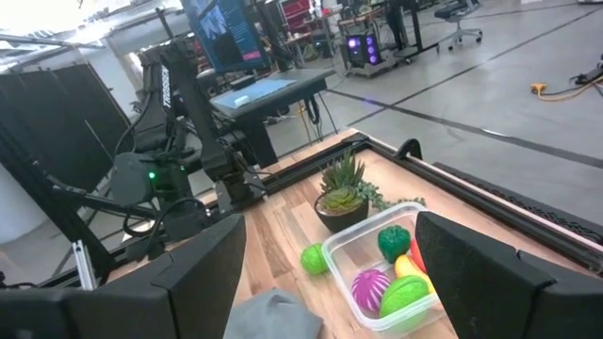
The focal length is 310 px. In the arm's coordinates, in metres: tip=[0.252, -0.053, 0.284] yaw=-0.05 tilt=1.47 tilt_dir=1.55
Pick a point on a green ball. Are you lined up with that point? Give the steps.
Green ball: at (313, 262)
Where the gripper would land if lowered vertically: below the image
Error right in the image ≈ -0.075 m
Error up in the image ≈ 0.285 m
Image right, in the arm's axes = (cos(yaw), sin(yaw)) = (cos(-0.05), sin(-0.05)) = (0.999, -0.050)
Image up, in the arm's axes = (-sin(yaw), cos(yaw)) = (0.050, 0.999)
Move = error right × image right + error up × image up = -0.075 × (0.999, -0.050) + 0.285 × (0.050, 0.999) = (-0.061, 0.288) m
Goal = tip + move = (0.252, -0.053) + (-0.061, 0.288) = (0.191, 0.235) m
Distance to move = √((-0.061)² + 0.288²) = 0.294 m
Lined up (within 0.02 m)? 0.294 ≥ 0.02, so no
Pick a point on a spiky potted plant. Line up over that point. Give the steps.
Spiky potted plant: at (340, 205)
Where the gripper would land if lowered vertically: below the image
Error right in the image ≈ -0.012 m
Error up in the image ≈ 0.357 m
Image right, in the arm's axes = (cos(yaw), sin(yaw)) = (cos(-0.05), sin(-0.05)) = (0.999, -0.050)
Image up, in the arm's axes = (-sin(yaw), cos(yaw)) = (0.050, 0.999)
Move = error right × image right + error up × image up = -0.012 × (0.999, -0.050) + 0.357 × (0.050, 0.999) = (0.006, 0.357) m
Goal = tip + move = (0.252, -0.053) + (0.006, 0.357) = (0.258, 0.304) m
Distance to move = √(0.006² + 0.357²) = 0.357 m
Lined up before the move (within 0.02 m)? 0.357 ≥ 0.02, so no
